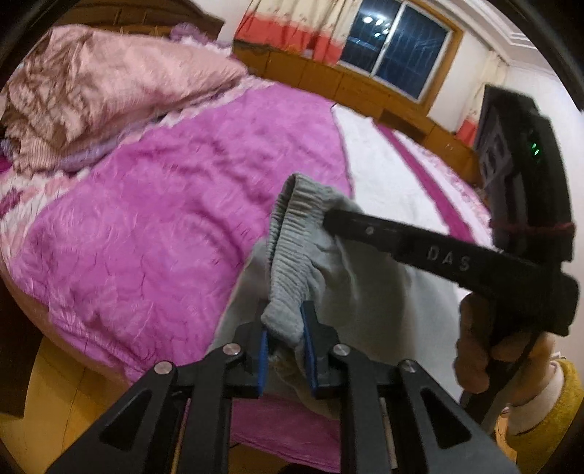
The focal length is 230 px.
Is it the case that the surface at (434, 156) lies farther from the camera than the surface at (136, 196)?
yes

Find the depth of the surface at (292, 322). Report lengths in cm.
~10 centimetres

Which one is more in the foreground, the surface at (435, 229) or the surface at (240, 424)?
the surface at (240, 424)

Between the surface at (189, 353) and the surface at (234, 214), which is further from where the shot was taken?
the surface at (234, 214)

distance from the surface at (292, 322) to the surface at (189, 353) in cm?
~9 centimetres

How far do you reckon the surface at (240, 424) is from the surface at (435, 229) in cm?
~52 centimetres

